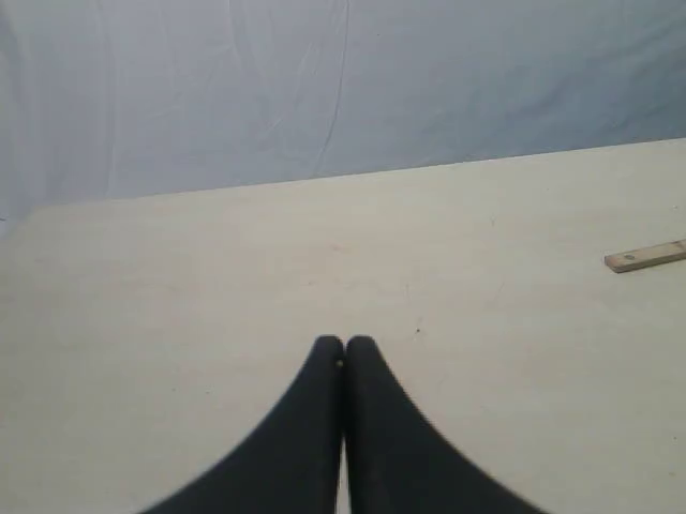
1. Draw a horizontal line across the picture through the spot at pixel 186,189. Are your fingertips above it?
No
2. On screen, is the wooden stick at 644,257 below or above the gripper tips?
Above
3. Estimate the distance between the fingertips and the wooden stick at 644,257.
Approximately 17 inches
